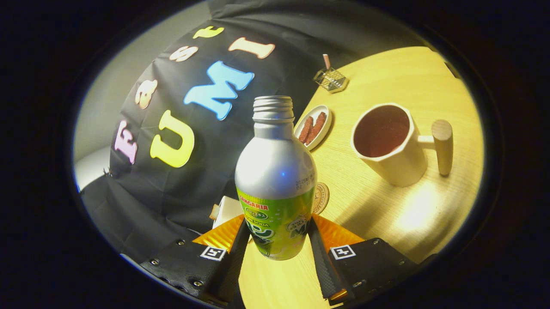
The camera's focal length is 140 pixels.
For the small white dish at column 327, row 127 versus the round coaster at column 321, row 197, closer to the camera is the round coaster.
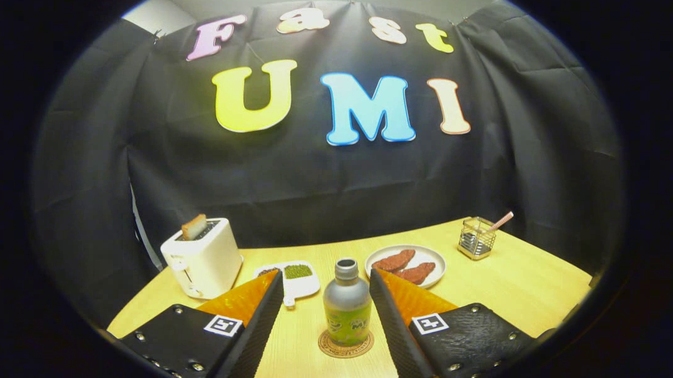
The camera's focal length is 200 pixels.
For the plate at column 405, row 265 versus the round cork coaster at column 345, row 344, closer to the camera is the round cork coaster.
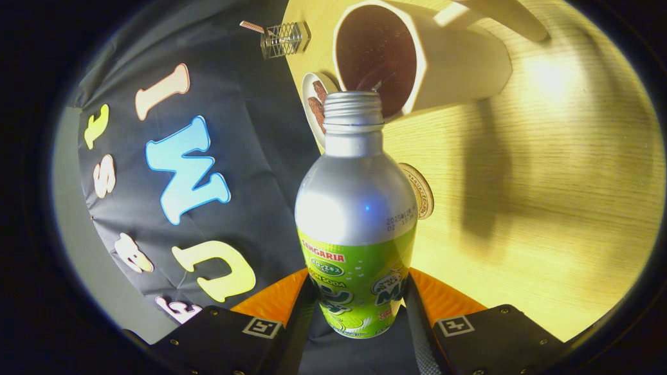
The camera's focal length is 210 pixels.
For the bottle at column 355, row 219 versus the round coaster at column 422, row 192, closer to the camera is the bottle.
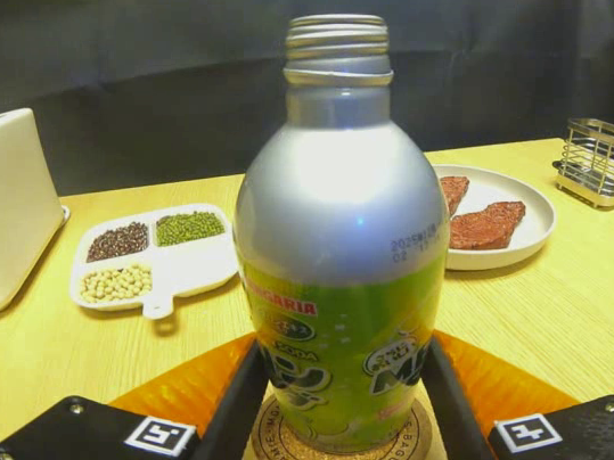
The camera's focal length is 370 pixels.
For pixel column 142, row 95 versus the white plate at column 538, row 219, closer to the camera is the white plate at column 538, row 219.
